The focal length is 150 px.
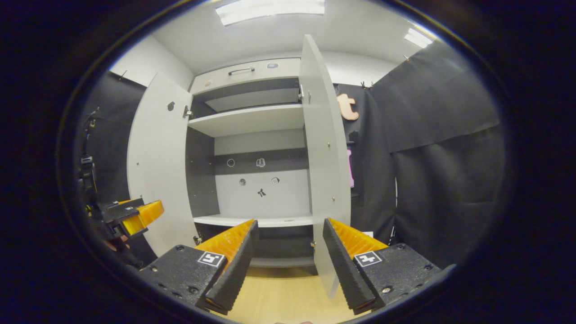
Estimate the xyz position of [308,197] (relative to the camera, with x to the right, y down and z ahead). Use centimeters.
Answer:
(9.2, 17.1, 65.4)

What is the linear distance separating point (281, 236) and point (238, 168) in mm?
429

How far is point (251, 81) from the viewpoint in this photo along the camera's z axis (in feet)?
1.498

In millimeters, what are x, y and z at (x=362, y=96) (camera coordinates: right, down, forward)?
(622, -658, 984)

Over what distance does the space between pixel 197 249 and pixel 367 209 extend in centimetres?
113.1

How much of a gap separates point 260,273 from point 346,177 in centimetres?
74.2

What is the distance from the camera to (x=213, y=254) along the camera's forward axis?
69mm

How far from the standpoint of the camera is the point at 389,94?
78.7cm

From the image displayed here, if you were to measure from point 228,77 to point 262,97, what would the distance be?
0.637 feet

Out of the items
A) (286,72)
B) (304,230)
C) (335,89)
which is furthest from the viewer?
(335,89)

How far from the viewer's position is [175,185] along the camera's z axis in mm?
378

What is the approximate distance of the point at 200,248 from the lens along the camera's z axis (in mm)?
79

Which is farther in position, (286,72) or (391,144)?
(391,144)

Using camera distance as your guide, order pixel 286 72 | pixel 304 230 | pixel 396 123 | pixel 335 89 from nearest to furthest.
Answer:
pixel 286 72, pixel 304 230, pixel 396 123, pixel 335 89

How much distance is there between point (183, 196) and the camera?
0.408 metres

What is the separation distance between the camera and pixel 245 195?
0.652 metres

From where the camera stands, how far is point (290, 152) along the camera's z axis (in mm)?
664

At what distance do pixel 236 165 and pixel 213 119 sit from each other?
0.928ft

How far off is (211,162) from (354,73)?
4.890 feet

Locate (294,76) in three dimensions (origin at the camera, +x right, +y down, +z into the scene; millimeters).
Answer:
(22, -383, 454)

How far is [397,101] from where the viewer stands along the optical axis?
2.392 feet

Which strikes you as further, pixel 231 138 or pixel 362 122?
pixel 362 122

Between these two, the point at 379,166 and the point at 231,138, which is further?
the point at 379,166
